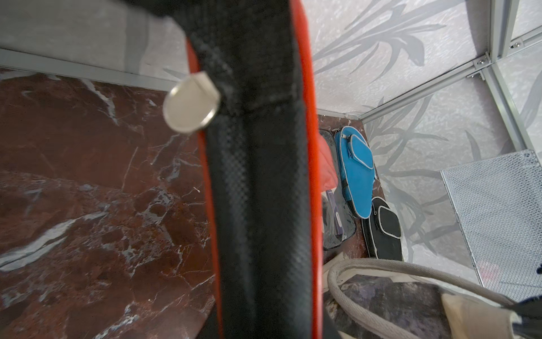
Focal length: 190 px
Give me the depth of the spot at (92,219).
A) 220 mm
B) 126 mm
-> A
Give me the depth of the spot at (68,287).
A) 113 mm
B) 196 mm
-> B
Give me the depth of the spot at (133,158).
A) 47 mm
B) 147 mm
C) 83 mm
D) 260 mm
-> D
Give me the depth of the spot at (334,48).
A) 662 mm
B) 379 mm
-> B
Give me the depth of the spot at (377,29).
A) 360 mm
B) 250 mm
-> A
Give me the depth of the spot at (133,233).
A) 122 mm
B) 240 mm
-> B
